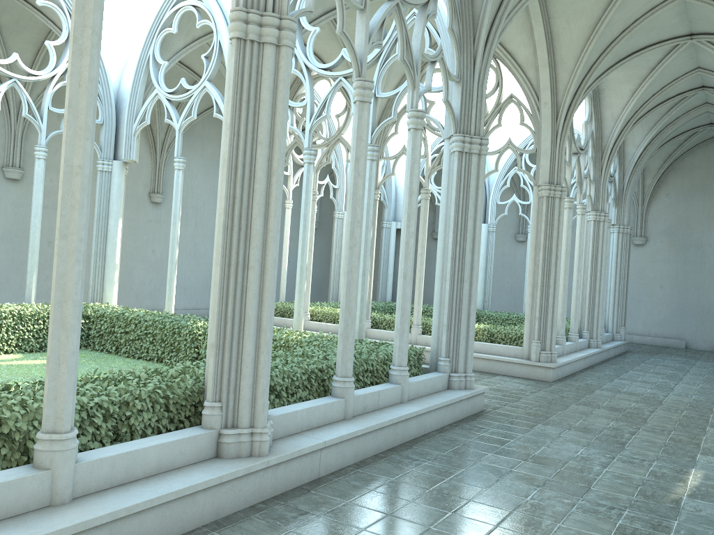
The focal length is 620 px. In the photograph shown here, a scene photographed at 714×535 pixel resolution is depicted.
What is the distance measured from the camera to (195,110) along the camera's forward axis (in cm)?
1239

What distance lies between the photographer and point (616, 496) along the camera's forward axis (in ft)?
19.2

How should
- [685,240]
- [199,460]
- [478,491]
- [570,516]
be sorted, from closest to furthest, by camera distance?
[199,460] → [570,516] → [478,491] → [685,240]

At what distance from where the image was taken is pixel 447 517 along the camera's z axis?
5.05m

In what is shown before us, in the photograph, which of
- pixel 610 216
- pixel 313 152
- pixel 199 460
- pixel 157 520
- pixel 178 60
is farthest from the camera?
pixel 610 216

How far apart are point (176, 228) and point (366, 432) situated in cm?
763

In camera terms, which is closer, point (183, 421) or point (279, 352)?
point (183, 421)

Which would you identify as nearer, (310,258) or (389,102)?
(389,102)

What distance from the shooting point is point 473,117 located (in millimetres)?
9109

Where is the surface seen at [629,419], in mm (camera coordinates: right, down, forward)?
(4175, 2319, 9456)

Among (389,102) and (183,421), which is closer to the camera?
(183,421)

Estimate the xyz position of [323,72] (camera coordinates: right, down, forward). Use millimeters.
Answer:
(-569, -3358, 10615)

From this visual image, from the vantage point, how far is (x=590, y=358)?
617 inches

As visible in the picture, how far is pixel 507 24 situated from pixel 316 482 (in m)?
7.30

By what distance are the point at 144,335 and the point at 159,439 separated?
712 cm

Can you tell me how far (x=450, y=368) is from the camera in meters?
8.99

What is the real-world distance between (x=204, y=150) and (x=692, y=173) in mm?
17825

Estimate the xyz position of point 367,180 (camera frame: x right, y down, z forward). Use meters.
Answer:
(0.18, -1.42, 10.11)

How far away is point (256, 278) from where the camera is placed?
5182mm

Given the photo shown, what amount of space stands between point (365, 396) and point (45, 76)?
9.82m

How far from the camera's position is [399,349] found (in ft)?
25.6

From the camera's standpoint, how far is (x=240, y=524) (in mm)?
4644

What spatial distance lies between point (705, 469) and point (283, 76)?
20.5ft
